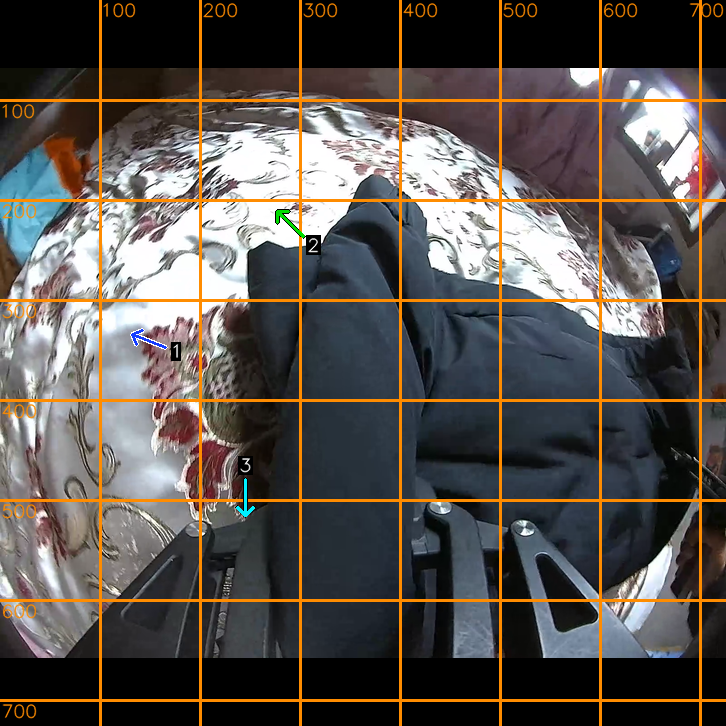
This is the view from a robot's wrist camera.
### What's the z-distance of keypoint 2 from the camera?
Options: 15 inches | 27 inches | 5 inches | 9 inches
9 inches

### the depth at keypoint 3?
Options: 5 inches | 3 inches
5 inches

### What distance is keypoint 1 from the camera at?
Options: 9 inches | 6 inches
6 inches

